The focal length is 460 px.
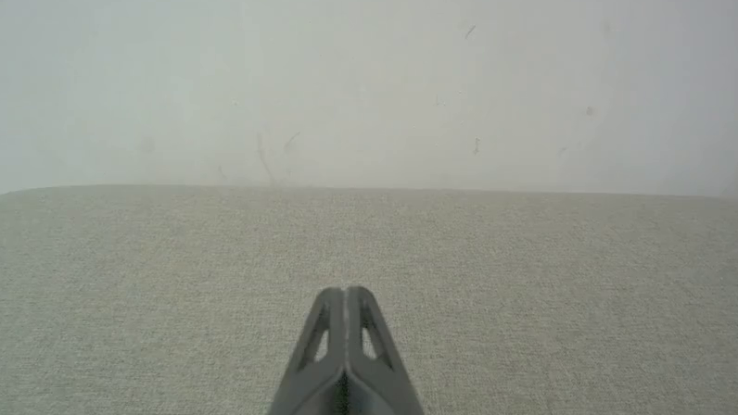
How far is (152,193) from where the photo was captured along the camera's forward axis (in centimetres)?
42.5

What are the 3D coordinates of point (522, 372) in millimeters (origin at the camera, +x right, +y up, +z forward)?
(76, -83, 222)

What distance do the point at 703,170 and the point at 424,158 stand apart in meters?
0.370

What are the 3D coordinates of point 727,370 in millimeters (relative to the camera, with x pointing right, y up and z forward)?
(183, -84, 225)

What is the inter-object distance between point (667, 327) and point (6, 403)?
13.77 inches

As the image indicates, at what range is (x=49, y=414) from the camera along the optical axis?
0.666ft

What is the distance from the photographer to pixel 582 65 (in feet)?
1.722

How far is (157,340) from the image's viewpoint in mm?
243

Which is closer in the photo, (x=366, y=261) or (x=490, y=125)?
(x=366, y=261)

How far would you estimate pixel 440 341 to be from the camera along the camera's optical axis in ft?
0.787

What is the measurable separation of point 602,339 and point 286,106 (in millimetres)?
421

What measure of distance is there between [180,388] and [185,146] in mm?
410

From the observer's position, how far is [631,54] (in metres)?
0.520

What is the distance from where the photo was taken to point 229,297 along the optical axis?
0.272 m

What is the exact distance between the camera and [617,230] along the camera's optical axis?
0.347 m

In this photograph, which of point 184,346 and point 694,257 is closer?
point 184,346

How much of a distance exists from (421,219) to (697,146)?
0.444m

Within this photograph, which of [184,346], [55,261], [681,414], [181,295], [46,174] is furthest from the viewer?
[46,174]

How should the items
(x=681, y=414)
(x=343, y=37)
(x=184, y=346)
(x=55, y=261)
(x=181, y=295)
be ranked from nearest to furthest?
(x=681, y=414)
(x=184, y=346)
(x=181, y=295)
(x=55, y=261)
(x=343, y=37)

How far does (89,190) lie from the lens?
1.416ft

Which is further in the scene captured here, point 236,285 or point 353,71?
point 353,71

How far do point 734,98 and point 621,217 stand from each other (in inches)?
12.97

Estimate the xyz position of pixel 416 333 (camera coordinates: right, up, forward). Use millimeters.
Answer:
(25, -69, 243)
